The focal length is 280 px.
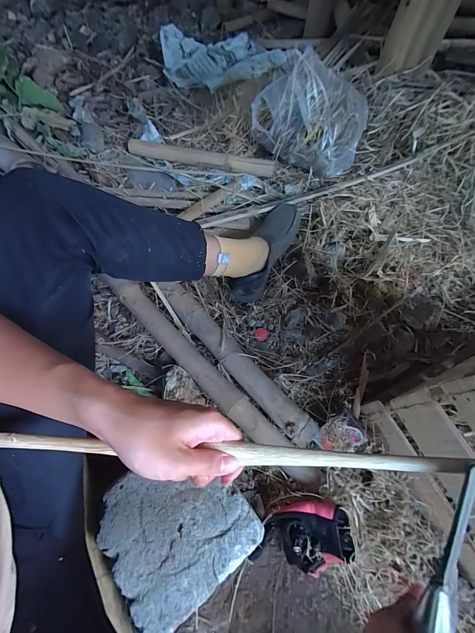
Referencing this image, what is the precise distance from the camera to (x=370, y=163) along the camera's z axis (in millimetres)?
826

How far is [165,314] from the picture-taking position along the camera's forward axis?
0.622 m

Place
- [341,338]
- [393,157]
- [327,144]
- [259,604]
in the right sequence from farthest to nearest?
[393,157] > [327,144] > [341,338] > [259,604]

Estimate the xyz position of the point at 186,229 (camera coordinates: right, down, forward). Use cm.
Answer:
(-9.7, -16.4, 52.9)

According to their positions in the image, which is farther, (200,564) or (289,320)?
(289,320)

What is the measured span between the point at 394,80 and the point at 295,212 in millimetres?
642

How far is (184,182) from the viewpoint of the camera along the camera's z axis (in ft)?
2.652

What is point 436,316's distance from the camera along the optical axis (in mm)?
657

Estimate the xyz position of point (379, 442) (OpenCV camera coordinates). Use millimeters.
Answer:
(254, 228, 528)

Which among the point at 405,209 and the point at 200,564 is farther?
the point at 405,209

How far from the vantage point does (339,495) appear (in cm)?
47.0

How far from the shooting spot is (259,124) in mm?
786

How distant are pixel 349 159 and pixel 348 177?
1.71 inches

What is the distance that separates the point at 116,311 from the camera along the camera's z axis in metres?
0.640

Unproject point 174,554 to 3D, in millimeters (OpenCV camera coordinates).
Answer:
(-89, 327, 390)

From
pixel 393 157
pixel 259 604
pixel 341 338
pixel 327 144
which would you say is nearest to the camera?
pixel 259 604

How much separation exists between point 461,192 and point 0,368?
103.9 centimetres

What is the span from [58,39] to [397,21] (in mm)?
1237

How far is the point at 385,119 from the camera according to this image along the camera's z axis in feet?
2.822

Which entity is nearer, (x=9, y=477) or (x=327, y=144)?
(x=9, y=477)

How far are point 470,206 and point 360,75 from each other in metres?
0.624

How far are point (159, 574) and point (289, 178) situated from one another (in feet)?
2.966

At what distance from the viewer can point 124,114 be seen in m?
0.934
